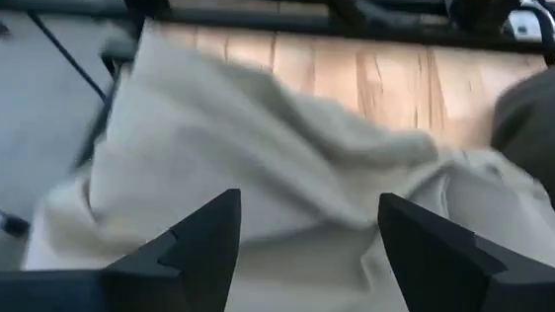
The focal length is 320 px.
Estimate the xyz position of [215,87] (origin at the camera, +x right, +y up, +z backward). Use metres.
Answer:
(-0.045, 0.050, -0.232)

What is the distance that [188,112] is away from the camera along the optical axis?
0.225m

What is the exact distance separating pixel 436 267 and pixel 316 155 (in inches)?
6.53

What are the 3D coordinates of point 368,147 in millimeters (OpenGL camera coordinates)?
(68, 6, -237)

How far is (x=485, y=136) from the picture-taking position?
292 mm

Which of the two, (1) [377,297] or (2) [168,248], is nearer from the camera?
(2) [168,248]

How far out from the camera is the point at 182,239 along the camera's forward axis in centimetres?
6.9

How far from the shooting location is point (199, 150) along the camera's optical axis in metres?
0.220

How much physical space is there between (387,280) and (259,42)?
0.261 m

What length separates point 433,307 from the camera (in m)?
0.076

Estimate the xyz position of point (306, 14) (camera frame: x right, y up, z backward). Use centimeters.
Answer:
(3.2, 15.7, -35.0)

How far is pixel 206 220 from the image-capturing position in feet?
0.263

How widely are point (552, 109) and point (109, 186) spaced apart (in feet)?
0.968

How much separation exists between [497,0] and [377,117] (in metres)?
0.167

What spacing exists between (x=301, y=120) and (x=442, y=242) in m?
0.173

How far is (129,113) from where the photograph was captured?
22.6 cm

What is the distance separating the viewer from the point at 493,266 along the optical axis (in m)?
0.060

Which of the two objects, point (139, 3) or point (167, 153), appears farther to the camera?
point (139, 3)

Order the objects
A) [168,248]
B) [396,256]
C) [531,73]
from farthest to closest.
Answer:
[531,73], [396,256], [168,248]

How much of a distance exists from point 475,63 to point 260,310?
324 mm

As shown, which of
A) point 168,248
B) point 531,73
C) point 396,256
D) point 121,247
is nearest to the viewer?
point 168,248

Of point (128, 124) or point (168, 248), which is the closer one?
point (168, 248)

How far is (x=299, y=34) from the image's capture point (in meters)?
0.351
